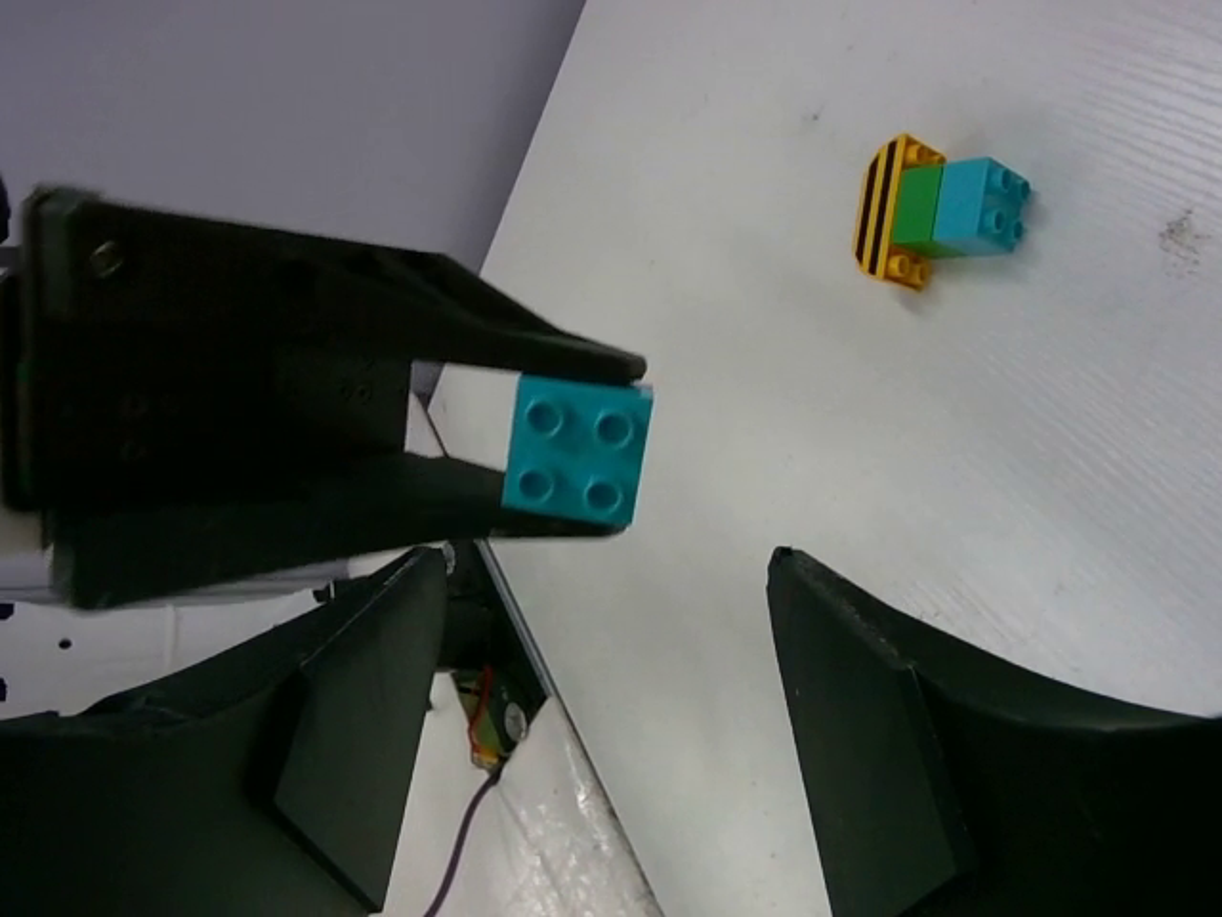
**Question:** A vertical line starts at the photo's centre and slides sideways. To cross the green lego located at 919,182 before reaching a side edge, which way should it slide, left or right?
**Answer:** Right

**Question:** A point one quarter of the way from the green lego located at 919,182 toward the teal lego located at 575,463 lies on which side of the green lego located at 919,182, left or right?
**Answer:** Left

